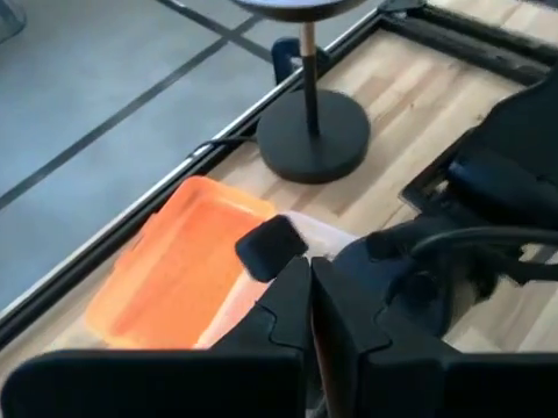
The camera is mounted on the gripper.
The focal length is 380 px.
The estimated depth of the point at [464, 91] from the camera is 544 mm.
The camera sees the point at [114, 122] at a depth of 1888 mm.
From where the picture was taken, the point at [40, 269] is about 1486 mm away.
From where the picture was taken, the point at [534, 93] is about 195 mm away.
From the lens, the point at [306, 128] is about 511 mm away.
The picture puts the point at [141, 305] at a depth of 428 mm.
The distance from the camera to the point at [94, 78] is 2113 mm.
